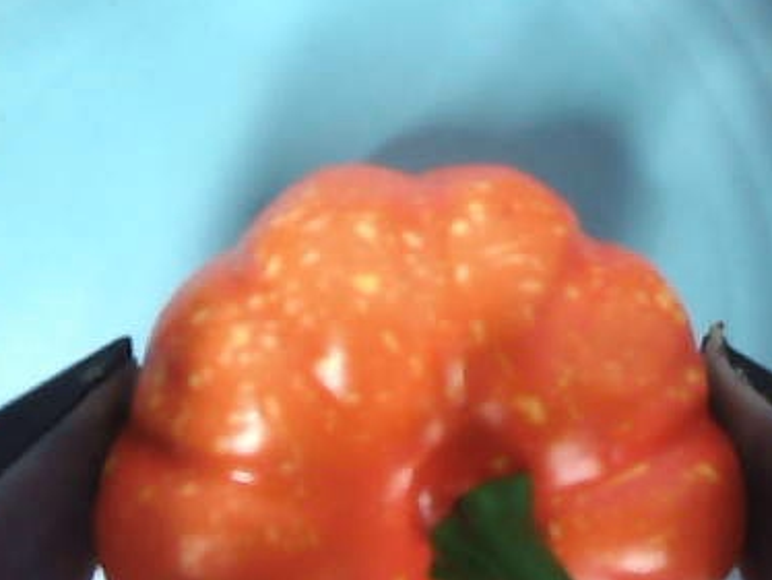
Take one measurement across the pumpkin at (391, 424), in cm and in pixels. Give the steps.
Actual size ~ 6.8 cm
Edges: (129, 424), (713, 424)
Size in pixels = 713 - 129 = 584 px
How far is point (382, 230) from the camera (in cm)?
10.7
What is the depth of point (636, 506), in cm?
9.9
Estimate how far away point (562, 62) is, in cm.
15.8
